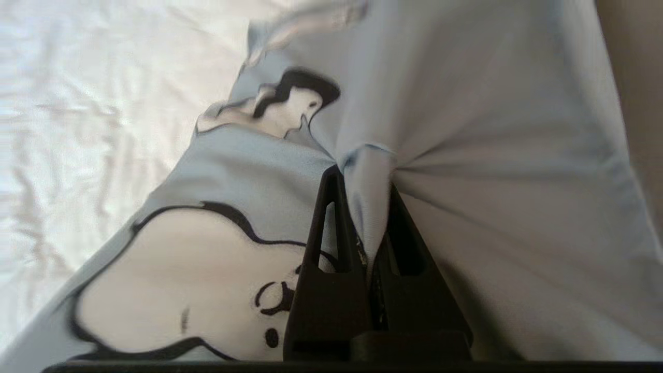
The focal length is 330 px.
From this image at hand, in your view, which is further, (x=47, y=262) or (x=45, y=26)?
(x=45, y=26)

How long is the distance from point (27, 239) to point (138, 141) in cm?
24.0

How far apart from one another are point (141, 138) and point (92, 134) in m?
0.10

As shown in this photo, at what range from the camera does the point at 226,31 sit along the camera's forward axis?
0.56 metres

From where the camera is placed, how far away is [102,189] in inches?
20.81

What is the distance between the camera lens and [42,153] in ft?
1.89

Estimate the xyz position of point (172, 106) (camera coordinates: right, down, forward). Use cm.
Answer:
(-25.9, -13.3, 54.1)

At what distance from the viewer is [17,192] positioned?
0.56 m

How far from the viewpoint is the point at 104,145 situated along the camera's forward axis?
550 millimetres

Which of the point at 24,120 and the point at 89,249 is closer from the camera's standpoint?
the point at 89,249

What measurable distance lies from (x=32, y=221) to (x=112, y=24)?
378 mm

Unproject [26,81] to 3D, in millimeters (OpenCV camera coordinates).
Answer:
(-578, -203, 627)

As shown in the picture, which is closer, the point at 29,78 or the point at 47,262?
the point at 47,262

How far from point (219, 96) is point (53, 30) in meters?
0.42

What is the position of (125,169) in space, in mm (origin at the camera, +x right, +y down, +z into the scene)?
(-328, -30, 528)

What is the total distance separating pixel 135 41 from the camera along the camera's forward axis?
0.60 meters

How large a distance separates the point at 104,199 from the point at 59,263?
118mm

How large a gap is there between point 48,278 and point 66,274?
0.04 m

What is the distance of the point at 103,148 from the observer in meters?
0.55

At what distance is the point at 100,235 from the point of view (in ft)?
1.66

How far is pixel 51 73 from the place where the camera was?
619 millimetres
